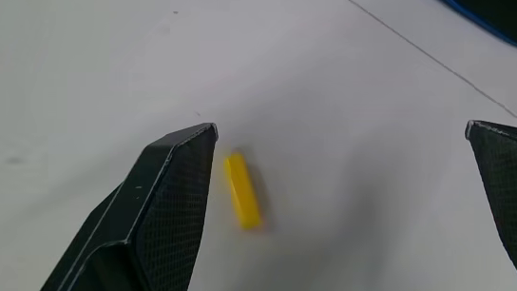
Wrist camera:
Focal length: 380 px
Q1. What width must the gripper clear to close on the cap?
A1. 12mm

